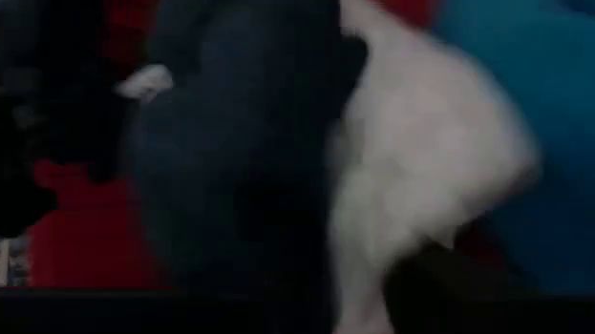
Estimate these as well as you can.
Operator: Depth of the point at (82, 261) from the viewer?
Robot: 11 inches
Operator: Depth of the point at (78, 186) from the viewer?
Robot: 12 inches
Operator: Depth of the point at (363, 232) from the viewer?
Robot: 3 inches
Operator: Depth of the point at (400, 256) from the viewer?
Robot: 3 inches
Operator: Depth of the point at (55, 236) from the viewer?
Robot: 11 inches
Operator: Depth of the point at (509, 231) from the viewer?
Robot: 8 inches
